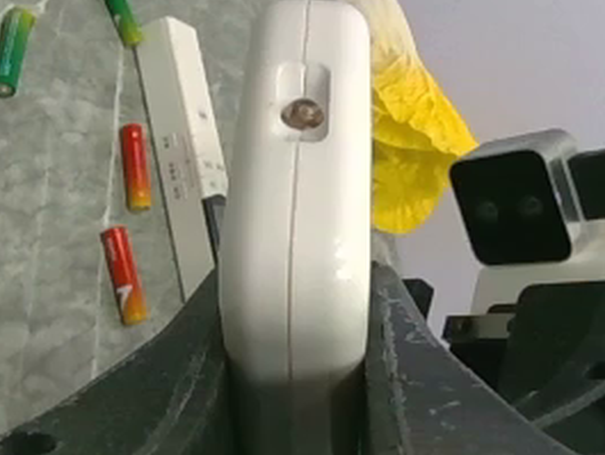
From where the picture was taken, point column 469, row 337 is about 29.8 cm away.
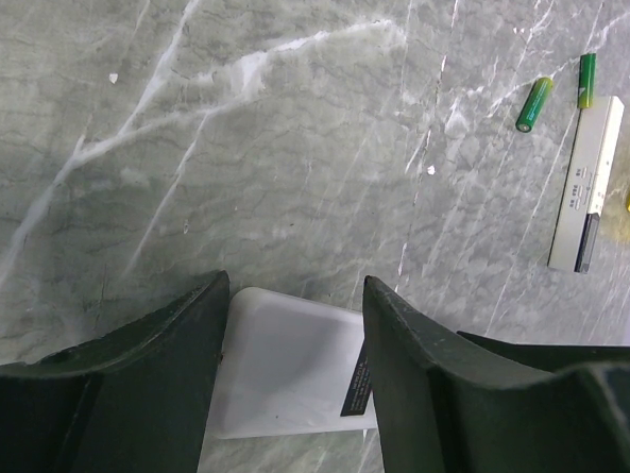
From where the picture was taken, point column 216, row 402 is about 14.3 cm away.
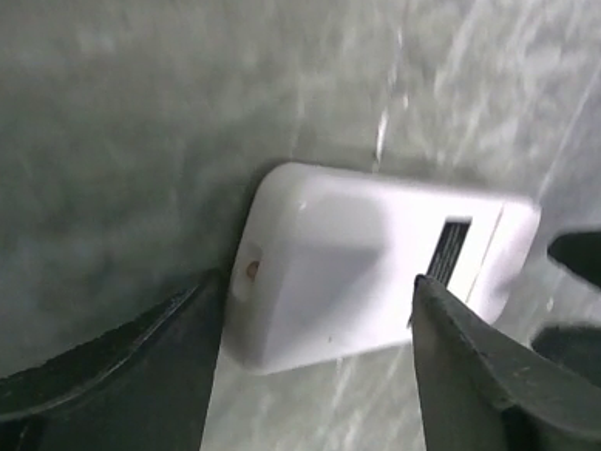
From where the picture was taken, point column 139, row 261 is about 13.7 cm away.
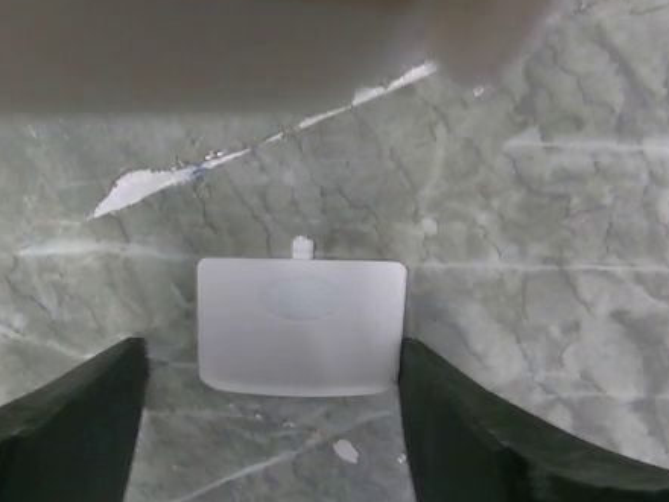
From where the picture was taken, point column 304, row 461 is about 16.0 cm away.
